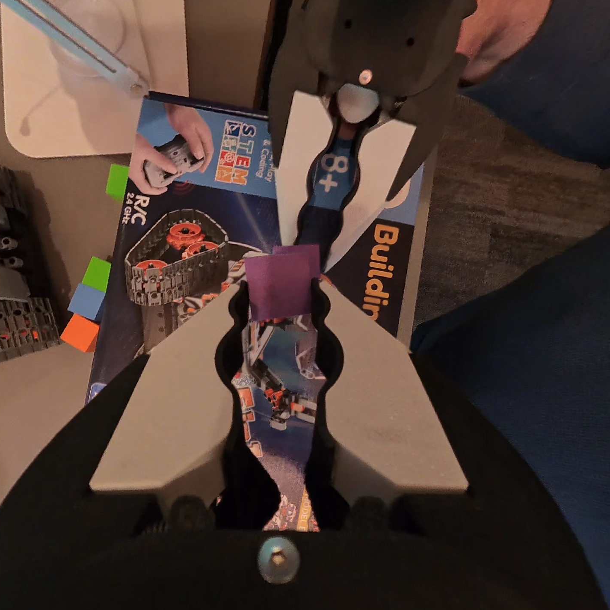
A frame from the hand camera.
Report the depth value at the point at (163, 356).
1) 18.4 centimeters 2) 9.0 centimeters 3) 12.9 centimeters 4) 6.3 centimeters
Answer:
2
How much farther than the point at (344, 229) is the point at (385, 253) from the camera?
1) 3.5 centimeters 2) 2.4 centimeters 3) 5.0 centimeters
Answer:
3
How far away from the viewer does the point at (553, 355) sit?
1) 13.7 centimeters 2) 23.1 centimeters
Answer:
2
please estimate depth for the point at (469, 526)
1) 16.7 centimeters 2) 11.7 centimeters 3) 5.7 centimeters 4) 8.2 centimeters
Answer:
3
In this picture, how far from the camera is the point at (231, 602)?
1) 9.1 centimeters 2) 4.2 centimeters 3) 19.7 centimeters 4) 2.0 centimeters
Answer:
2
How far away does the point at (284, 57) sit from the point where this was shot?
1) 48.3 centimeters 2) 29.6 centimeters 3) 78.7 centimeters 4) 18.1 centimeters
Answer:
4
Estimate the true distance between the point at (344, 229) and the point at (284, 57).
1) 18.9 centimeters 2) 9.5 centimeters
Answer:
2
